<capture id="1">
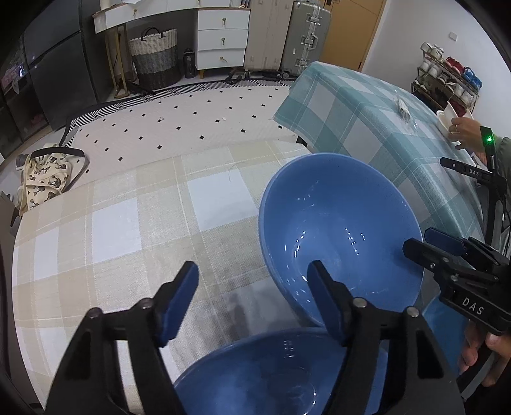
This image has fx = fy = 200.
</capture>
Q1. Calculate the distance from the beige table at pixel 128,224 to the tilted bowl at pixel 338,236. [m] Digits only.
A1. 0.252

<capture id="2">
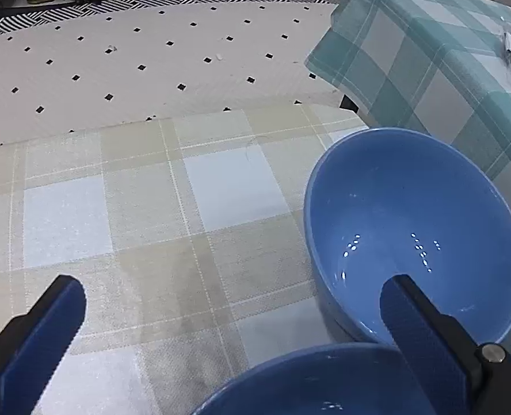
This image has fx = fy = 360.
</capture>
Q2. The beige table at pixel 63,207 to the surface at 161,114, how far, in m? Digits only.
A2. 0.606

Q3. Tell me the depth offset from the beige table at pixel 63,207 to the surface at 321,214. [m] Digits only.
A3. -0.045

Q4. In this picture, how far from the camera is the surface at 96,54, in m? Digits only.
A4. 0.922

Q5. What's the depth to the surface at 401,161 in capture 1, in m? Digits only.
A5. 0.244

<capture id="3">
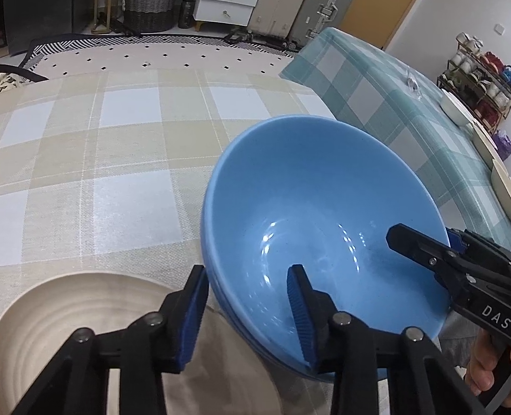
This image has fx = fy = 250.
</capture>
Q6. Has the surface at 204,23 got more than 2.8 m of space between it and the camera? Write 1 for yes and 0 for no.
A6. 0

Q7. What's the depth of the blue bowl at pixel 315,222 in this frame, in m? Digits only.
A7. 0.202

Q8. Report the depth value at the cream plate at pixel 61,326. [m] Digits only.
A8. 0.118

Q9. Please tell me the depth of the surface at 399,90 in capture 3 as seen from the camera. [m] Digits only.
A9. 0.383

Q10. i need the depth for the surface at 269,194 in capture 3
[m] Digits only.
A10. 0.181

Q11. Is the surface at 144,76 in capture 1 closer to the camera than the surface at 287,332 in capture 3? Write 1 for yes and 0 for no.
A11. 0

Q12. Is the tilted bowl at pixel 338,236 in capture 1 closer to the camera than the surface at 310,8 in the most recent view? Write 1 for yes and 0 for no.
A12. 1

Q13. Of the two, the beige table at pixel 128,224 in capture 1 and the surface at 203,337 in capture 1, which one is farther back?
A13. beige table at pixel 128,224 in capture 1

